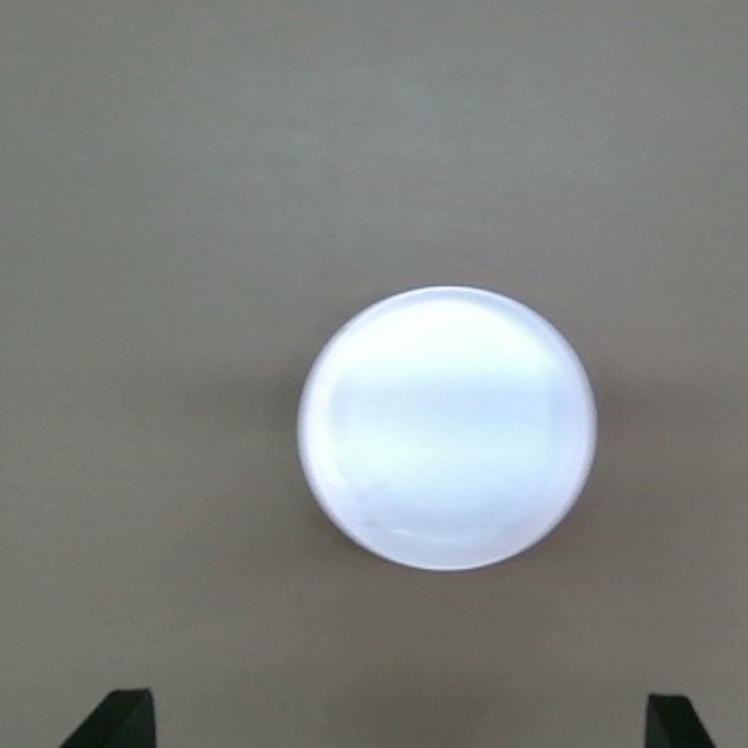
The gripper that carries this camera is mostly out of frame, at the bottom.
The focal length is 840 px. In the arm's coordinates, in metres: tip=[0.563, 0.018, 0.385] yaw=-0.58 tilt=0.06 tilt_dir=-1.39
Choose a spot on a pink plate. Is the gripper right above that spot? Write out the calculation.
Pink plate: at (449, 432)
Going straight down, the gripper lands at: (416, 410)
Gap right in the image ~ 0.021 m
Gap up in the image ~ -0.015 m
Image right, in the arm's axes = (cos(yaw), sin(yaw)) = (cos(-0.58), sin(-0.58)) = (0.836, -0.548)
Image up, in the arm's axes = (-sin(yaw), cos(yaw)) = (0.548, 0.836)
Move = gap right * image right + gap up * image up = 0.021 * (0.836, -0.548) + (-0.015) * (0.548, 0.836) = (0.009, -0.024) m
Target = tip + move = (0.563, 0.018) + (0.009, -0.024) = (0.572, -0.006) m
Length of the move = sqrt(0.009**2 + (-0.024)**2) = 0.026 m
Lined up (within 0.02 m)? 0.026 >= 0.02, so no
